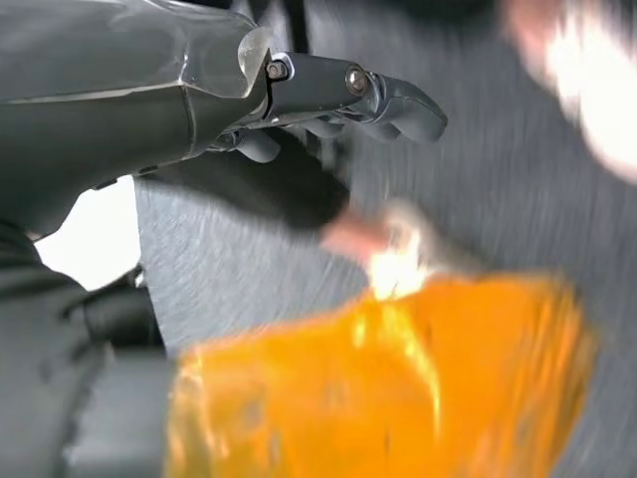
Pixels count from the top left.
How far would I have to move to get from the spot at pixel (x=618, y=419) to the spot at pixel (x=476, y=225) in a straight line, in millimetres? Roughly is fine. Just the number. 276
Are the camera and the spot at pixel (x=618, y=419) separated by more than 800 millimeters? No.
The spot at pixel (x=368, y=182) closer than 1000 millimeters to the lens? Yes.
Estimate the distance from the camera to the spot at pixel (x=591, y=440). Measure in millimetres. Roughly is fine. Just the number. 484
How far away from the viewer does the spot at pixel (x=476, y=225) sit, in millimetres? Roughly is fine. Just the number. 590
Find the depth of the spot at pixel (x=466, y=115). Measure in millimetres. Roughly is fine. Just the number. 606
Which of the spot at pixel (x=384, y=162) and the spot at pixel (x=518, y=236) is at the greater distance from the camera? spot at pixel (x=384, y=162)
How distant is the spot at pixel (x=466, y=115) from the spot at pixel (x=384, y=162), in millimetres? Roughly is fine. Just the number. 148
